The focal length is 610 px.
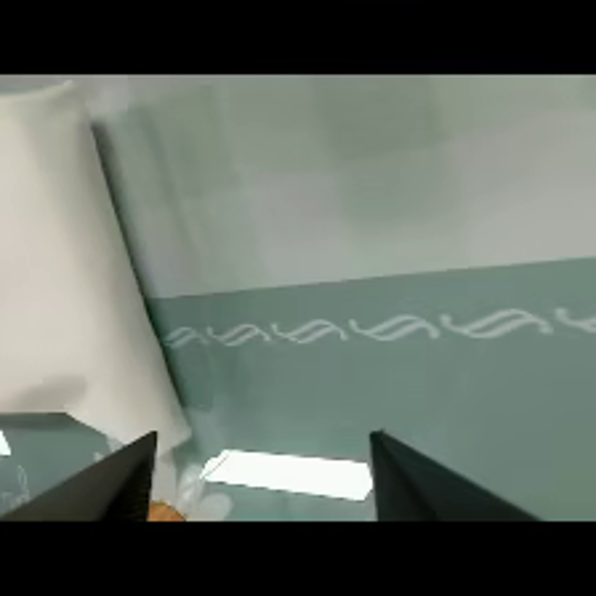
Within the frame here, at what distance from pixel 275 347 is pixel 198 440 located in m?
0.077

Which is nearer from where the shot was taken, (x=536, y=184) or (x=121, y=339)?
(x=536, y=184)

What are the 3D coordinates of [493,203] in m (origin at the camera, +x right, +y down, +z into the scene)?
(0.072, -0.039, 0.187)

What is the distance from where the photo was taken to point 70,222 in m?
0.275

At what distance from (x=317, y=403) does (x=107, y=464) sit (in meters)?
0.111

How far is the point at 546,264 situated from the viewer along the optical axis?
0.184 metres

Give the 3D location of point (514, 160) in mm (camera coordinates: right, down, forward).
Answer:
(76, -50, 180)

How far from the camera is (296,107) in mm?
213

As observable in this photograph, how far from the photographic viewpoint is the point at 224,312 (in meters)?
0.264

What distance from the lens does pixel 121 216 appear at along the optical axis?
0.909ft

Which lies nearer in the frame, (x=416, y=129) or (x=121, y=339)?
(x=416, y=129)

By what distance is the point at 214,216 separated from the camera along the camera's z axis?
0.815ft

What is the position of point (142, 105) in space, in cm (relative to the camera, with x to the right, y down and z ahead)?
(-4.7, -9.2, 24.8)

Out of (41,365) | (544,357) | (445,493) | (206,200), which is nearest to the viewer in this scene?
(445,493)

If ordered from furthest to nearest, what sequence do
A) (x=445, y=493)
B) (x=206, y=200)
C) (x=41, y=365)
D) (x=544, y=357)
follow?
(x=41, y=365) > (x=206, y=200) > (x=544, y=357) > (x=445, y=493)

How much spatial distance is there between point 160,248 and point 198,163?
0.045m

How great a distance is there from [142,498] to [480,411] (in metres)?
0.118

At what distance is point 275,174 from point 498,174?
7.9 cm

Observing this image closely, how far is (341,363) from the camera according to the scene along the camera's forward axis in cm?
23.9

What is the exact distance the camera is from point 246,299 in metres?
0.255

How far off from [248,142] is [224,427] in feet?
0.432

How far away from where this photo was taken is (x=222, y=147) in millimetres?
235

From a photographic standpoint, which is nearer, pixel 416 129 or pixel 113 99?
pixel 416 129
